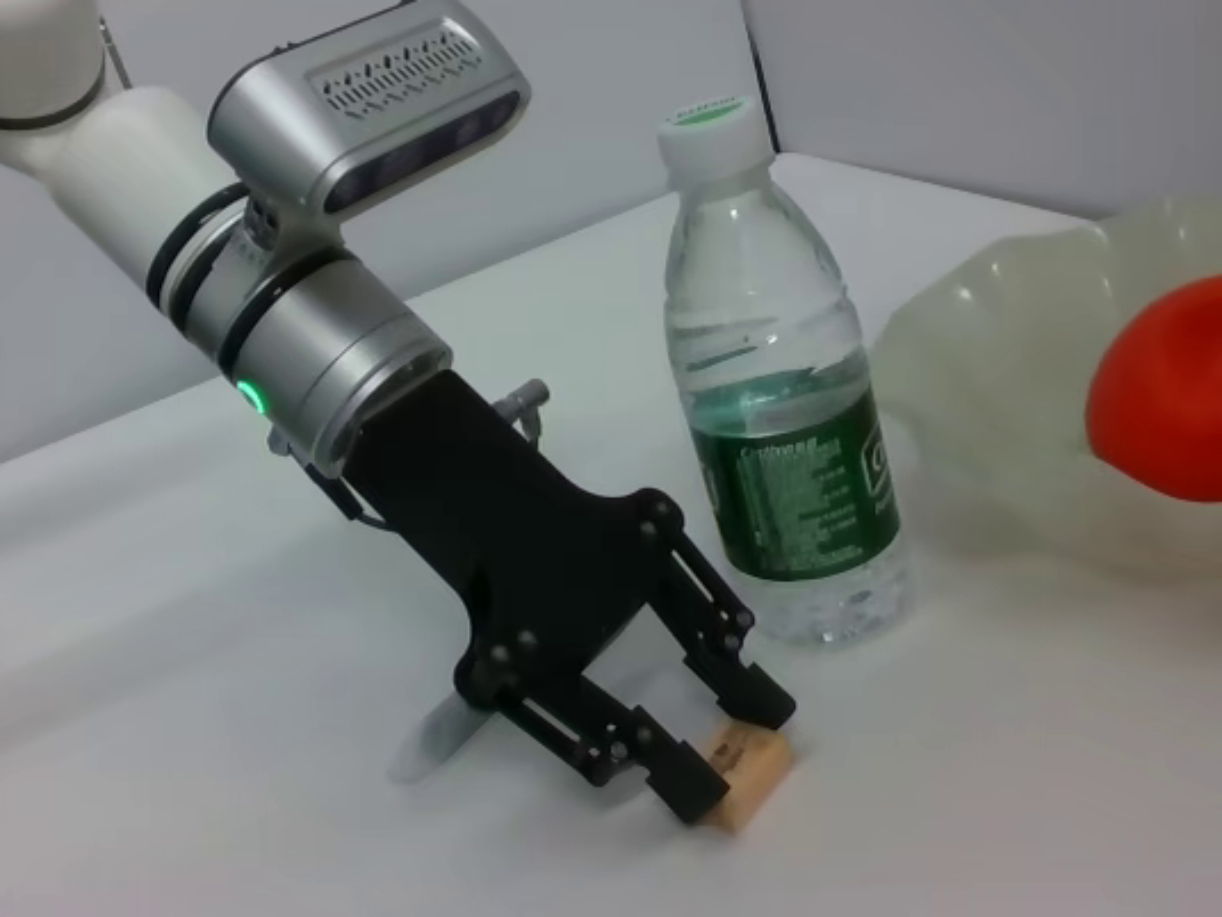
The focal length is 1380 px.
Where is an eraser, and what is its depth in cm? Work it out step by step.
Pixel: (748, 767)
Edge pixels: (741, 831), (756, 727)
Apparent size = √((756 - 741)² + (831 - 727)²) = 105 px
Real size ≈ 3.2 cm
Distance = focal length · real size / apparent size = 1380 · 3.2 / 105 = 42.1 cm
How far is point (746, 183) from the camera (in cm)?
40.9
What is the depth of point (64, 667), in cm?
59.6
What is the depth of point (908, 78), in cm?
81.4
